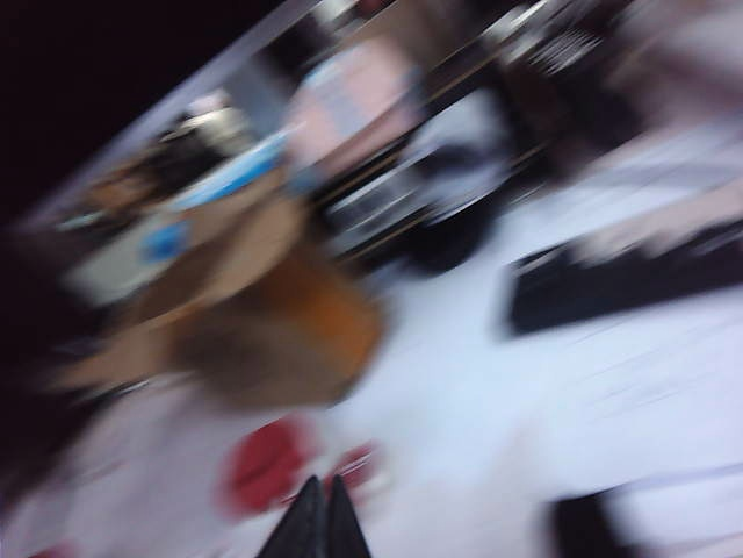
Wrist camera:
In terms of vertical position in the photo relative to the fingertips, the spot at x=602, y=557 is further down.
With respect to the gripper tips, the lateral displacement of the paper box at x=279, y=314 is 68 millimetres left.
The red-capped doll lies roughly 212 millimetres from the fingertips.
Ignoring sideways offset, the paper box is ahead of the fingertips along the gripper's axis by 249 millimetres.
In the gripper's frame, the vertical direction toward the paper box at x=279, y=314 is down.
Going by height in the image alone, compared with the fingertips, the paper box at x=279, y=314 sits higher.
